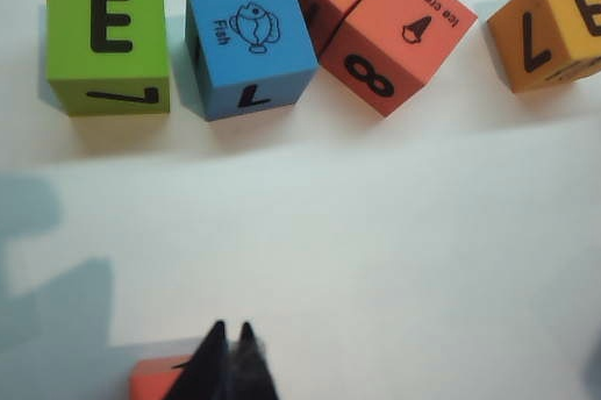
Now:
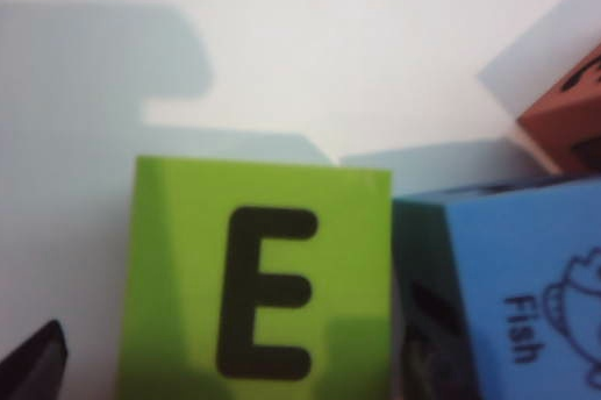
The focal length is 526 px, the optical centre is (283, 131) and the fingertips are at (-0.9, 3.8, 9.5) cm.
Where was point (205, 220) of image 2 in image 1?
out of view
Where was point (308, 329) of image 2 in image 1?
[130, 34]
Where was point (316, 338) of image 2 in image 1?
[134, 37]
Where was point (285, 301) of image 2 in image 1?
[119, 24]
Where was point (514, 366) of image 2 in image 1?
[218, 45]
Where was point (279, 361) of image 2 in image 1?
[118, 45]
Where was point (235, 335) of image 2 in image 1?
[98, 36]
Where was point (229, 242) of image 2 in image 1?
[92, 2]
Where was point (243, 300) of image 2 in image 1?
[100, 23]
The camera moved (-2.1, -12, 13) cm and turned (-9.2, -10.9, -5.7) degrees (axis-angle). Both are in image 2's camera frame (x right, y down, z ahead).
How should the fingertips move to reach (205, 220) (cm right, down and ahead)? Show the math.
Same point in image 1: out of view, so can't triangulate
Depth by eye ≈ 9.9 cm
Right of the camera = (x - centre x) * depth / focal length = (205 - 283) * 9.9 / 526 = -1.5 cm
Down from the camera = (y - centre y) * depth / focal length = (220 - 131) * 9.9 / 526 = 1.7 cm
Offset = (right, down, depth) - fingertips = (-1.5, 1.7, 9.9) - (-0.9, 3.8, 9.5) = (-0.6, -2.1, 0.4) cm
Between the fingers? maybe
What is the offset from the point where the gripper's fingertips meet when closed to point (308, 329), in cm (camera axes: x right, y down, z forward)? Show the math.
Same point in image 1: (130, 34)
Lens distortion: small
With the camera's turn undone = (130, 34) rotated by (9.2, 10.9, 5.7) degrees = (244, -62)
Shift in y = -62 - 329 = -391 px
Pixels from centre = -62 - 131 = -193 px
Depth = (focal length * move down - pixels from centre * move ahead) / shift = (526 * (-12) - (-193) * 13) / (-391) = (-6312 - (-2509)) / (-391) = -3803 / (-391) = 9.7 cm
Right of the camera = (x - centre x) * depth / focal length = (308 - 283) * 9.7 / 526 = 0.5 cm
Down from the camera = (y - centre y) * depth / focal length = (329 - 131) * 9.7 / 526 = 3.7 cm
Offset = (right, down, depth) - fingertips = (0.5, 3.7, 9.7) - (-0.9, 3.8, 9.5) = (1.4, -0.1, 0.2) cm
Between the fingers? yes
